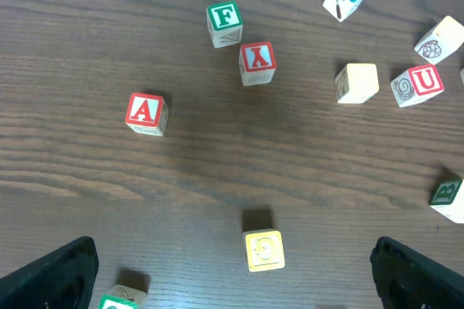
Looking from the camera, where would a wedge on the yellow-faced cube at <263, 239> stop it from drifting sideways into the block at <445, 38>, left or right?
right
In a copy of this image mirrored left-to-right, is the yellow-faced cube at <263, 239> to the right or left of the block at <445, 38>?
right
